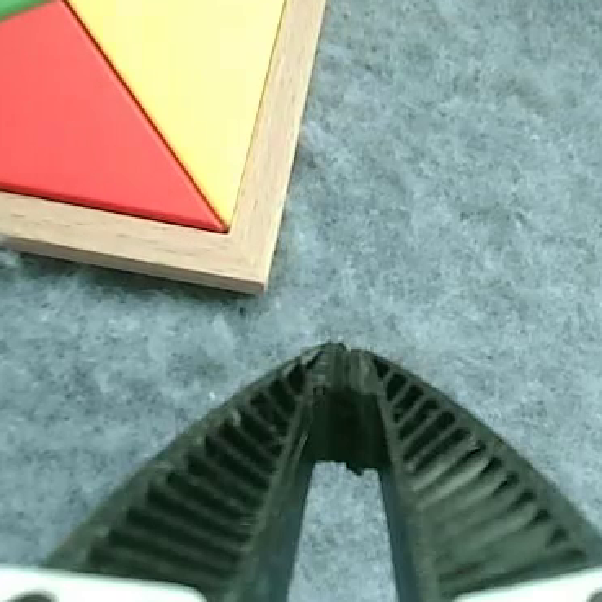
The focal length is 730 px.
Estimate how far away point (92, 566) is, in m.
0.076
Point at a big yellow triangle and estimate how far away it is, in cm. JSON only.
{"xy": [183, 22], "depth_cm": 17.5}
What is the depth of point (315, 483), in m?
0.152
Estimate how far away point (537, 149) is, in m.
0.195
